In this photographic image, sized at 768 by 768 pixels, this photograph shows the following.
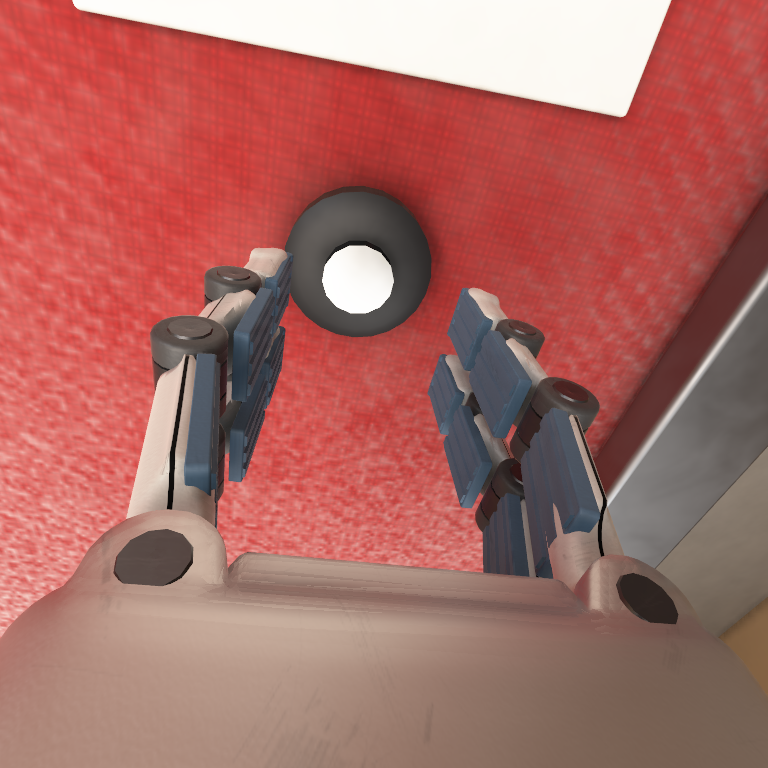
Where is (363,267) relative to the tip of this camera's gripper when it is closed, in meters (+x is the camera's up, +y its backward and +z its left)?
(0.041, -0.042, 0.004)

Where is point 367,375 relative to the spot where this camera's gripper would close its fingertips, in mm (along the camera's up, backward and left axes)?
(-5, -106, 4)

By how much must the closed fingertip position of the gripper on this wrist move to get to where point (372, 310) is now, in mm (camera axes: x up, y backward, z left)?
(24, -54, 0)

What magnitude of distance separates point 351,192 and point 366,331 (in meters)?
0.065

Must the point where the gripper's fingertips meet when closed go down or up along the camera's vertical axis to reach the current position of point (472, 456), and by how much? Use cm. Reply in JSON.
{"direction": "down", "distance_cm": 3.1}

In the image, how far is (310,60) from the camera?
172 millimetres

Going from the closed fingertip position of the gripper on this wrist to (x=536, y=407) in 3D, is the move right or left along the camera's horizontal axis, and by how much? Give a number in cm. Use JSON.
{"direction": "right", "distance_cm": 4.2}

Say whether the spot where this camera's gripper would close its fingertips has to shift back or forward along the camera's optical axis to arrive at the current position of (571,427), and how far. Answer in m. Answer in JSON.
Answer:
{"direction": "back", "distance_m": 0.056}

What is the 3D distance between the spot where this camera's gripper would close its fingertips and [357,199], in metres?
0.079

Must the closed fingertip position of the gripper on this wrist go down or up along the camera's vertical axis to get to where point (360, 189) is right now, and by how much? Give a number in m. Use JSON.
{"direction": "up", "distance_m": 0.075}

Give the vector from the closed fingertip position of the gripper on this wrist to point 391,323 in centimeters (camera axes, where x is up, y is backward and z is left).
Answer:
(2.0, -6.9, -0.9)

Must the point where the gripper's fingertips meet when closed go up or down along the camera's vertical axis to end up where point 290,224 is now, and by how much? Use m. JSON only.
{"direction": "up", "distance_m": 0.066}

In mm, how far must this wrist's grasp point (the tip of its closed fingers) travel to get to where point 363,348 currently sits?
97

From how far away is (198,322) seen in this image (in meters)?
0.092

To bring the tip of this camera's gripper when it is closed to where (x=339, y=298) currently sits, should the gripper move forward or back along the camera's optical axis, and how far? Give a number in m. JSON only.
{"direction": "forward", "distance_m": 0.050}

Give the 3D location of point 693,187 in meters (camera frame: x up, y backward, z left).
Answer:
(0.093, -0.206, -0.147)

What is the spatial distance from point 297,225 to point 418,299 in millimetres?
66

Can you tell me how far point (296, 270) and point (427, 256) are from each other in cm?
6.1

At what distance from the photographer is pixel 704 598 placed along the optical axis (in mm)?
1858

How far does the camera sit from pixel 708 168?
20.1cm
